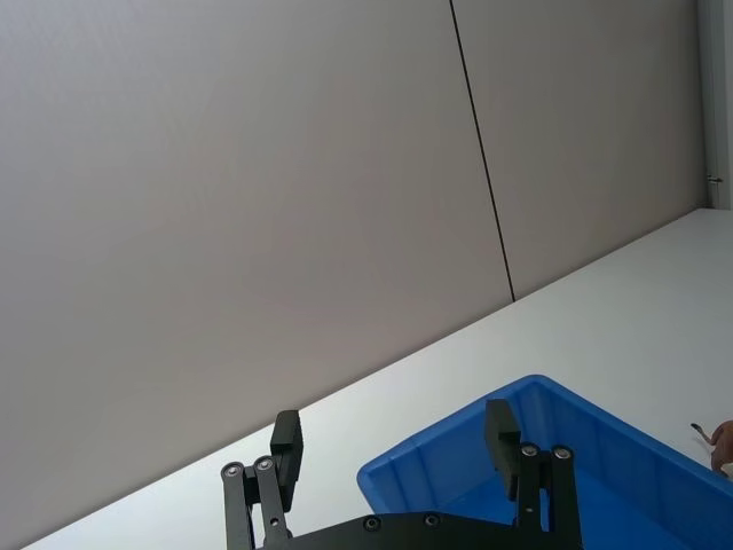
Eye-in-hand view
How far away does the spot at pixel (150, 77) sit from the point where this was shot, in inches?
17.7

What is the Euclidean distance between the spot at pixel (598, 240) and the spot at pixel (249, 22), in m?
0.591

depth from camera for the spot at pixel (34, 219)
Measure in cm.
43.2

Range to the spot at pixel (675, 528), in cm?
28.9

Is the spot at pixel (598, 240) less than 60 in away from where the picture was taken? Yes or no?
Yes.

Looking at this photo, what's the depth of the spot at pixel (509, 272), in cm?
66.9

